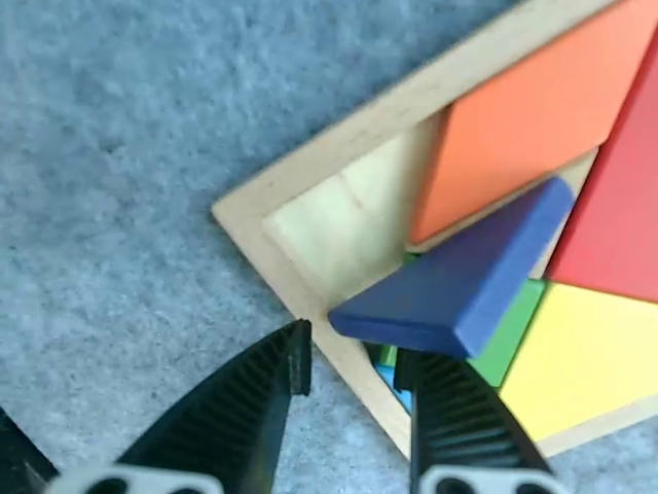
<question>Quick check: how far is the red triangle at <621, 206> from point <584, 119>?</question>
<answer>0.9 in</answer>
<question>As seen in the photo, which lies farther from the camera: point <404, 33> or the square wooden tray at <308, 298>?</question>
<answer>the square wooden tray at <308, 298></answer>
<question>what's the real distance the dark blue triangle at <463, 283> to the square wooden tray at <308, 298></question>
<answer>1.8 in</answer>
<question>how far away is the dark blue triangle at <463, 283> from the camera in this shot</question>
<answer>3.6 in</answer>
